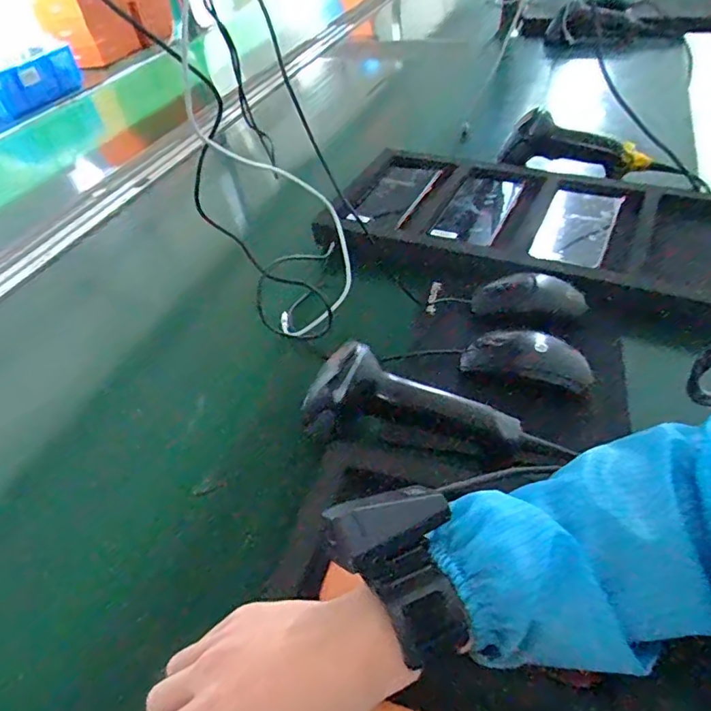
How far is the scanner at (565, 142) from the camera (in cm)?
70.2
